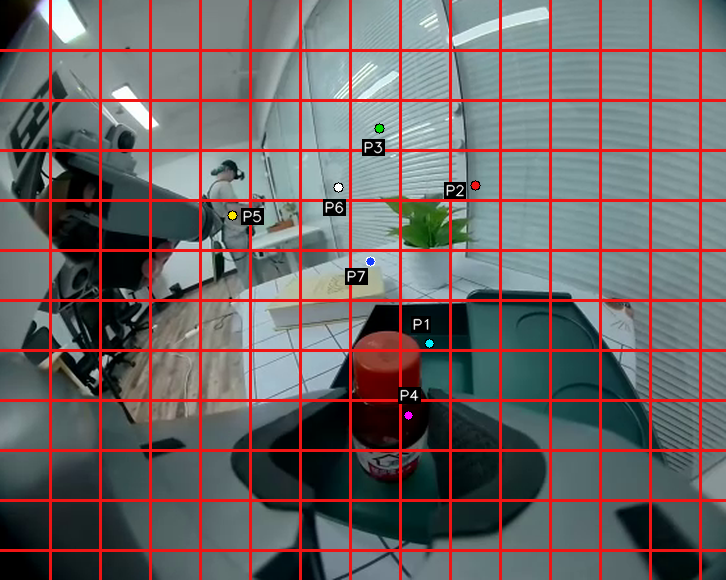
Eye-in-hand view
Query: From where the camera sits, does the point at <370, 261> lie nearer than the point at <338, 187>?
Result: Yes
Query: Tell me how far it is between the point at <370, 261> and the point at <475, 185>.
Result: Around 15.7 inches
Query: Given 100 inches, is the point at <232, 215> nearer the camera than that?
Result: Yes
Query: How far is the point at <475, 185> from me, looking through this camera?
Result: Around 18.5 inches
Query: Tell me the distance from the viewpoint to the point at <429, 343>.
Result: Around 10.3 inches
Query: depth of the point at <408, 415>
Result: Around 3.6 inches
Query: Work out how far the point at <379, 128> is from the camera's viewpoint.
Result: Around 27.6 inches
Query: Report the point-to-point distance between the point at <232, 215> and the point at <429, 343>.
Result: Around 81.9 inches
